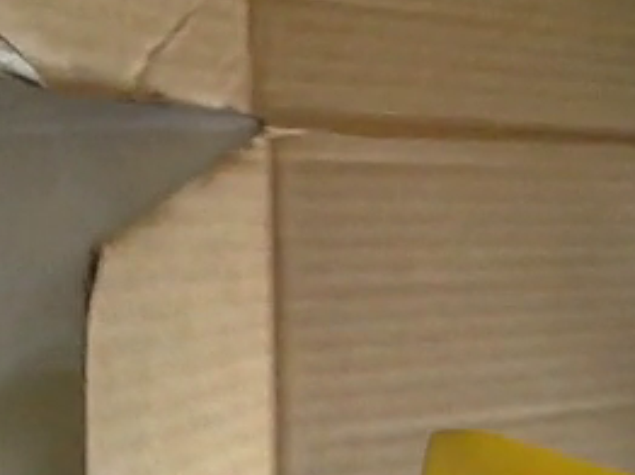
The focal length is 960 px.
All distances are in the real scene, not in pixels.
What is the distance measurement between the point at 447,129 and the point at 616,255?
48 millimetres

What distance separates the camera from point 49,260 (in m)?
0.137

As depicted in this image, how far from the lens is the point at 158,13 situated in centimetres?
14.5

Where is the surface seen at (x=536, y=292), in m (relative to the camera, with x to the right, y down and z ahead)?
(0.040, 0.010, 0.190)

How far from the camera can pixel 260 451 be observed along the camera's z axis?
0.155 meters

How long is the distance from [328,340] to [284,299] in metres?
0.011

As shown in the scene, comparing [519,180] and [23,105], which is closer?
[23,105]

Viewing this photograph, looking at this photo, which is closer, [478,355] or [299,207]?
[299,207]

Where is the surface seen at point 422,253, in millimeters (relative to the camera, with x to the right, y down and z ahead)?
(18, 2, 175)

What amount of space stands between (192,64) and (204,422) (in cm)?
5.6

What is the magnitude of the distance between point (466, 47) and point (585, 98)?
3.1 cm

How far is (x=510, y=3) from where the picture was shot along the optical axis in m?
0.188

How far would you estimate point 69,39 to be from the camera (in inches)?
5.17

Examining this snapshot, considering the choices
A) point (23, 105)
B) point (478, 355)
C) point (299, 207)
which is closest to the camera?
point (23, 105)

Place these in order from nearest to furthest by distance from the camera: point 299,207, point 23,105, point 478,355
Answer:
point 23,105, point 299,207, point 478,355

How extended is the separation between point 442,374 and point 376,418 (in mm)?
16

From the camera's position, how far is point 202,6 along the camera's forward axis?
15.1 cm

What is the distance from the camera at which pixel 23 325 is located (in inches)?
5.30

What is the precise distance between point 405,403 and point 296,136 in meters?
0.050

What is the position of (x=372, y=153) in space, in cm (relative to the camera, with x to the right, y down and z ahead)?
(0.9, -1.5, 16.9)

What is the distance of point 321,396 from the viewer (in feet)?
0.535

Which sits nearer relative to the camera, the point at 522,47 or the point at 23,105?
the point at 23,105

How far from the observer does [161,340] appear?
5.71 inches
